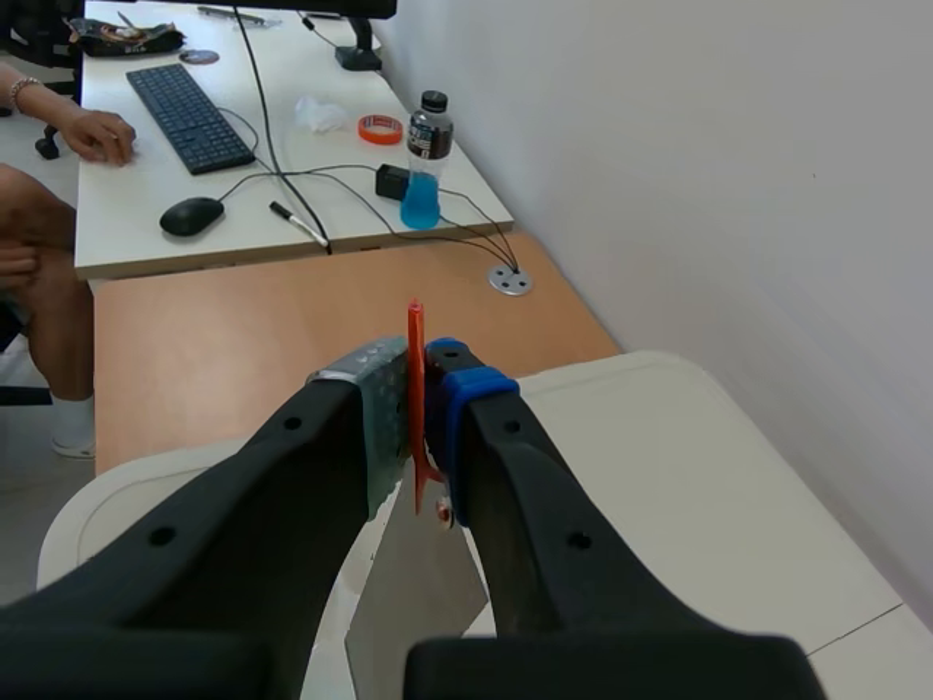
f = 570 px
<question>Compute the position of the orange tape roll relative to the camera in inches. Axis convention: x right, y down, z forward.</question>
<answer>[-7.6, -17.5, 46.1]</answer>
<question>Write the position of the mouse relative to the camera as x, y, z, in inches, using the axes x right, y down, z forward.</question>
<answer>[-17.0, -7.9, 34.0]</answer>
